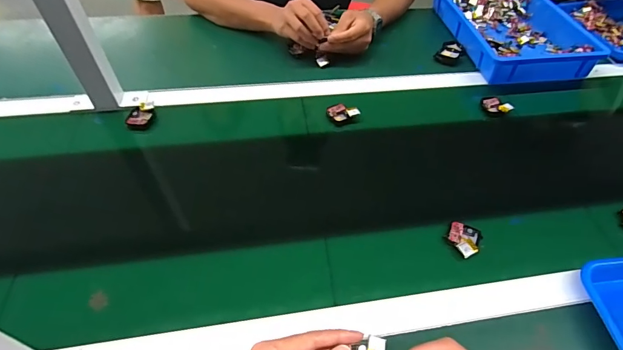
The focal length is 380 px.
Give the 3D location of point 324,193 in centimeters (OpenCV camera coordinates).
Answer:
(2.9, 3.6, 71.9)

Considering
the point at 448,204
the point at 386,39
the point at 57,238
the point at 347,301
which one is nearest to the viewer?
the point at 347,301

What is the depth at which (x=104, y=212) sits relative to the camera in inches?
30.31

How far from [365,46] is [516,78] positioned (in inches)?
11.66

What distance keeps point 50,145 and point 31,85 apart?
317mm

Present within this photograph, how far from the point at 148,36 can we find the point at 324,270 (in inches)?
27.54

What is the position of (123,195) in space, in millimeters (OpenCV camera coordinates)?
(-362, 42, 794)

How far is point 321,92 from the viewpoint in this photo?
689 mm

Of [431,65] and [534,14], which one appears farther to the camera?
[534,14]

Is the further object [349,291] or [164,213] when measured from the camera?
[164,213]

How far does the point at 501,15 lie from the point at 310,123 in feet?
1.88

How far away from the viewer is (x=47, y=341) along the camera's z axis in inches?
16.75

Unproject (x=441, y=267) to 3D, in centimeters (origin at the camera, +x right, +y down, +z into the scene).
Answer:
(16.7, 11.7, 46.1)

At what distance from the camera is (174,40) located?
882 millimetres

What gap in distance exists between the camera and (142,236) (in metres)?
0.84

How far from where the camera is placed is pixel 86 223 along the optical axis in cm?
74.8

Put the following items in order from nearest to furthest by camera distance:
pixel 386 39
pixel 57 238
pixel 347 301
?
pixel 347 301, pixel 57 238, pixel 386 39

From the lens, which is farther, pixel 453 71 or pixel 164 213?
pixel 164 213

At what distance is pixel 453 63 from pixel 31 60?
2.905 feet

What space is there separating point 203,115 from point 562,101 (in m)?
0.68

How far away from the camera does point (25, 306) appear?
456mm

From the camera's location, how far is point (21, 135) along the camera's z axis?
686 mm

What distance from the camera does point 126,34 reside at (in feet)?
2.89
